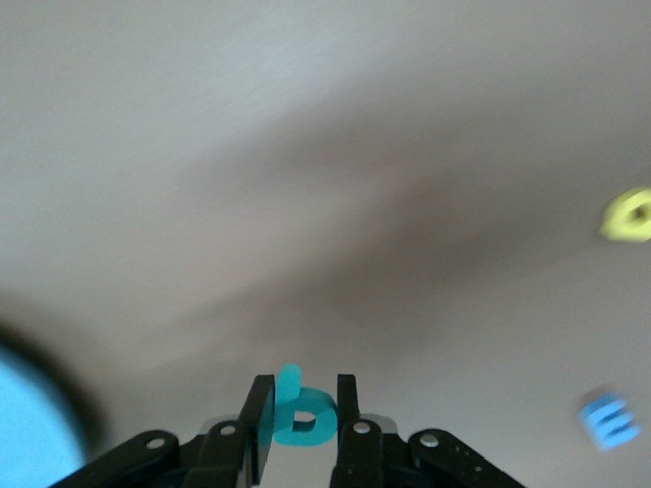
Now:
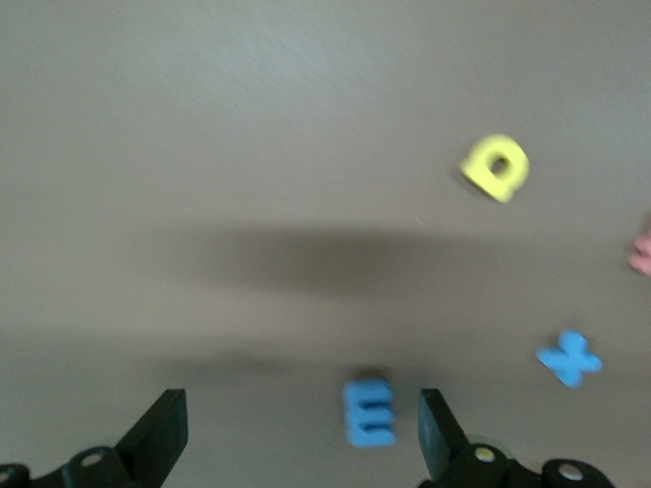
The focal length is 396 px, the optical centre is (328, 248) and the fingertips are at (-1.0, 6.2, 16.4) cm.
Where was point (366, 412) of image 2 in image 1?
[605, 424]
